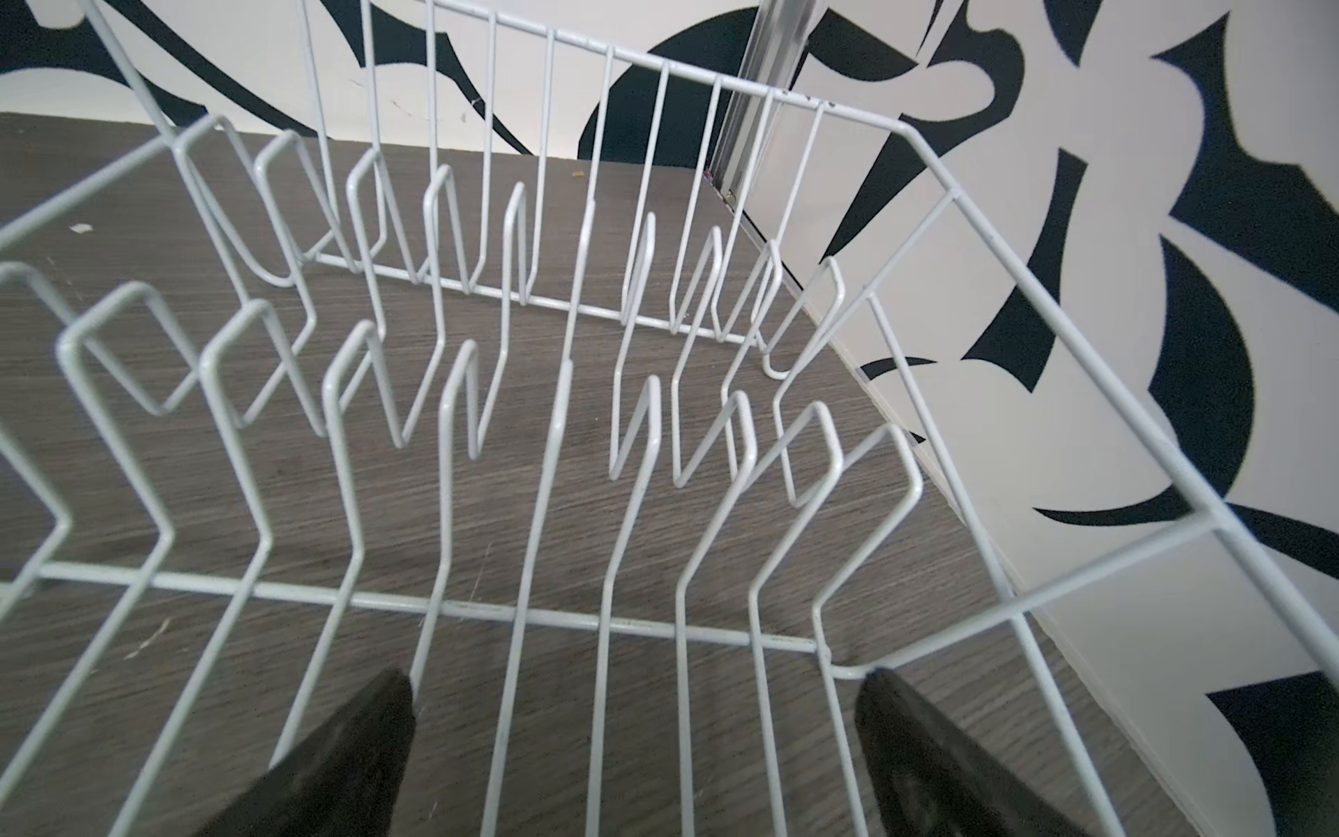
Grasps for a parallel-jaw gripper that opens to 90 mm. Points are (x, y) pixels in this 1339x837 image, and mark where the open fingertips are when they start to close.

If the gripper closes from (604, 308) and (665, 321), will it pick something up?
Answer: Yes

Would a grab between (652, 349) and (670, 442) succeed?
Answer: No

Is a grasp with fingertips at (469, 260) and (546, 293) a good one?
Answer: Yes

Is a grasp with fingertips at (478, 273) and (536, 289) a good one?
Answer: Yes

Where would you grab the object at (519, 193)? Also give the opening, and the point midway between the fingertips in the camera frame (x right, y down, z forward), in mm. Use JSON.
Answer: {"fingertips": [[479, 270], [539, 283]], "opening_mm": 25, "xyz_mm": [-56, -60, 203]}

